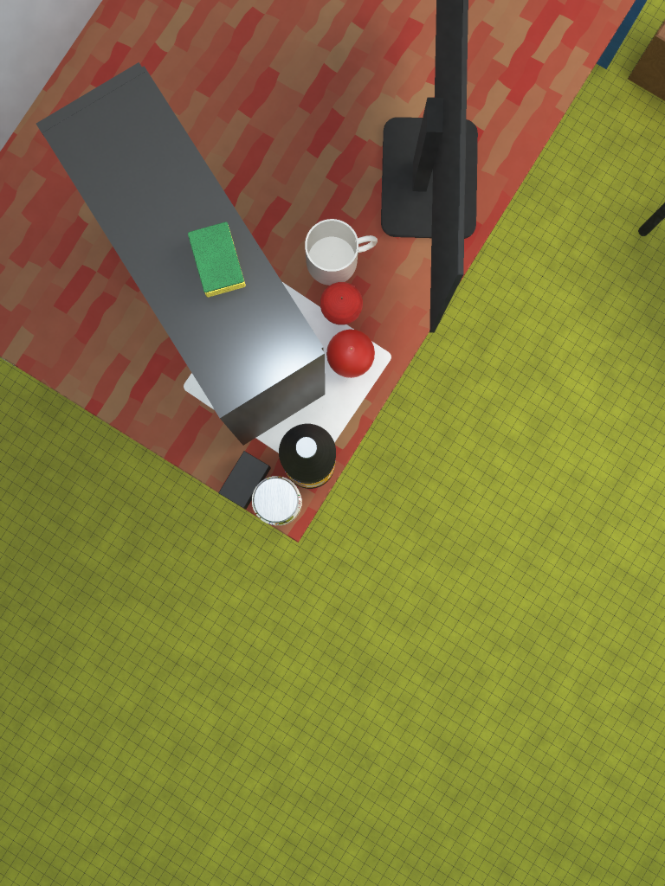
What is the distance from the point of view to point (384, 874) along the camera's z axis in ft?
8.682

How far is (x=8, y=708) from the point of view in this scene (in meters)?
2.682

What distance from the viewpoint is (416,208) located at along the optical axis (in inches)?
73.33

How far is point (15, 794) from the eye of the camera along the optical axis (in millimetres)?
2661

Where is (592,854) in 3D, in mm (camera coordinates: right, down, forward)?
(661, 1046, 2653)

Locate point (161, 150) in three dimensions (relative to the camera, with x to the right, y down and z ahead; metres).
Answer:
(-0.241, -0.411, 1.470)

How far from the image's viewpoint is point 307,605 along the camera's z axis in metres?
2.711

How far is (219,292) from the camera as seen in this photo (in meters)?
1.438

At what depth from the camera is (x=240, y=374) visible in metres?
1.440

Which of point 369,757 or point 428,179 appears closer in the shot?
point 428,179

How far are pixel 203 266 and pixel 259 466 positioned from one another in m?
0.453

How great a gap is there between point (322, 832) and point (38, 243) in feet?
5.384

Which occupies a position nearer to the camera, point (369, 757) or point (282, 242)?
point (282, 242)

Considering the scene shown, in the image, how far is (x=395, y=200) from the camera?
186.4 centimetres

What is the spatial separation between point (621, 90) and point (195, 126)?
4.812 ft

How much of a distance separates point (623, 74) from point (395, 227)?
4.452 feet

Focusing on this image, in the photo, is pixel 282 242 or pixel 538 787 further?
pixel 538 787
